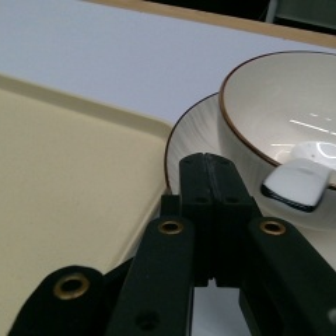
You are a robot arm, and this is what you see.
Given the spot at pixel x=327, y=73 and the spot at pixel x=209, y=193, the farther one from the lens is the spot at pixel x=327, y=73.
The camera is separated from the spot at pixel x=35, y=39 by 36.1 cm.
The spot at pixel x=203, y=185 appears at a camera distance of 9.1 cm.
